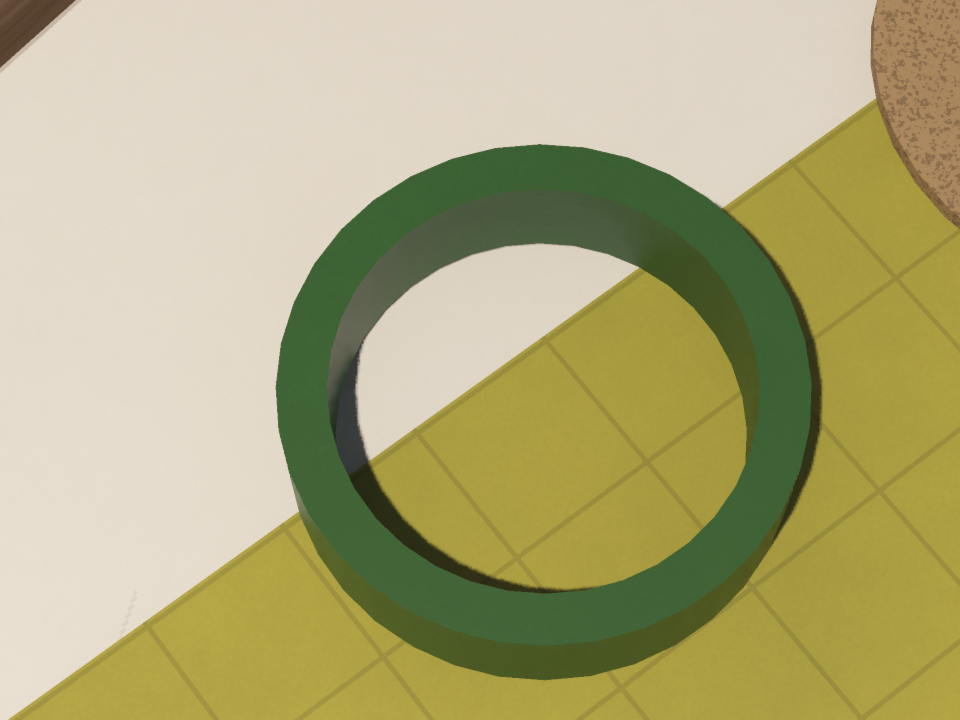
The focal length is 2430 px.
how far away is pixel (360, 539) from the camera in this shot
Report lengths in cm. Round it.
Pixel (360, 539) appears at a camera distance of 42 centimetres.
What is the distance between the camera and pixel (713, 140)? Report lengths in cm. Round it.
Pixel (713, 140) appears at a camera distance of 47 centimetres.
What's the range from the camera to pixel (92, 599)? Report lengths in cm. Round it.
The depth of pixel (92, 599) is 44 centimetres.
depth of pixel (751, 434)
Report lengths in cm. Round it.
The estimated depth of pixel (751, 434) from the camera is 44 centimetres.
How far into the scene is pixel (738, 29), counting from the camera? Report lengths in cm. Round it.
From where the picture was taken, pixel (738, 29) is about 48 centimetres away.
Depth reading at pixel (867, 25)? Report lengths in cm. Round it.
Pixel (867, 25) sits 48 centimetres from the camera.
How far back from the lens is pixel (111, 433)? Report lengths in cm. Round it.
Pixel (111, 433) is at a depth of 45 centimetres.
